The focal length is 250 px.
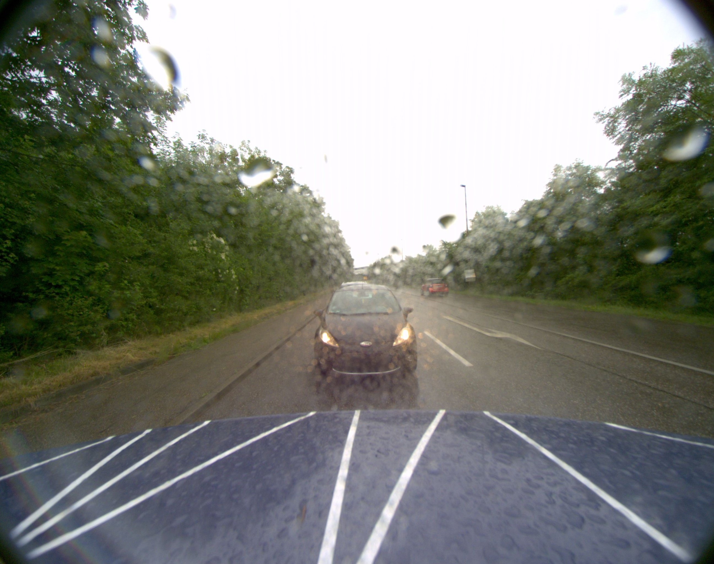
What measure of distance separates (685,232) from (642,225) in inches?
60.6

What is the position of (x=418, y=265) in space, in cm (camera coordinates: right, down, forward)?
(1182, -381, 4905)

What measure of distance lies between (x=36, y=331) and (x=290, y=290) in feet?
46.9

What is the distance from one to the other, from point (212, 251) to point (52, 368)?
622cm

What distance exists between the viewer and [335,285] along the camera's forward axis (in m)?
48.3

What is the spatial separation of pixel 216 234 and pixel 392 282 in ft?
181

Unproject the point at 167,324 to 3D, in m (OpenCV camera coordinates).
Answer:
(-5.35, 1.11, 7.01)

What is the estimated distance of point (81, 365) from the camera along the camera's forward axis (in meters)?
4.61

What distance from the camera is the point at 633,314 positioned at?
894 centimetres

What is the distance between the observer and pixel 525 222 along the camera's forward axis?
19.9 m

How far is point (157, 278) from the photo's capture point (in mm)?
6977

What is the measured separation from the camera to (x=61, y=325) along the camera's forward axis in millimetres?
4485

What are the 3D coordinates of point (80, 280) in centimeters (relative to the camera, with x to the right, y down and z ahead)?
(-527, -8, 475)

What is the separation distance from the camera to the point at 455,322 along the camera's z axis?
926 centimetres

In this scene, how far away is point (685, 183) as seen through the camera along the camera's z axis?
334 inches

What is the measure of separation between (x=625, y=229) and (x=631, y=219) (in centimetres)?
119

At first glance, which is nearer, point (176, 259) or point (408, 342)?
point (408, 342)

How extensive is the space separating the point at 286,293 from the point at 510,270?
18.2 meters

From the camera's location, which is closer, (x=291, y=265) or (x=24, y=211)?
(x=24, y=211)

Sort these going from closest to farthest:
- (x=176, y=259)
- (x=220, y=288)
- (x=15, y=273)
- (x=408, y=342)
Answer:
(x=408, y=342)
(x=15, y=273)
(x=176, y=259)
(x=220, y=288)

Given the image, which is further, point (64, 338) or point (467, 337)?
point (467, 337)

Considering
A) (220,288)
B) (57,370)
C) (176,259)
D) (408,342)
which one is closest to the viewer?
(408,342)

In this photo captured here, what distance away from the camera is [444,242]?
2763cm
